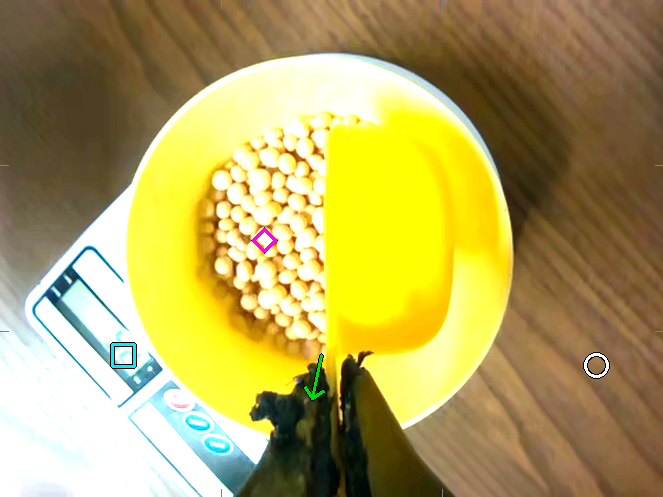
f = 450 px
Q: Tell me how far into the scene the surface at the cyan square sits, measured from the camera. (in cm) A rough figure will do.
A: 22
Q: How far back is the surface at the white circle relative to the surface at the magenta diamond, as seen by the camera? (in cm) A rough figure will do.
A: 5
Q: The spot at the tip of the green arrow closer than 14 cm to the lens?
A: yes
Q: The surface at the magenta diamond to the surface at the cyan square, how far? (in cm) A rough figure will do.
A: 11
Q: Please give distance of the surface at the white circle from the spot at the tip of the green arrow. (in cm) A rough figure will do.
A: 19
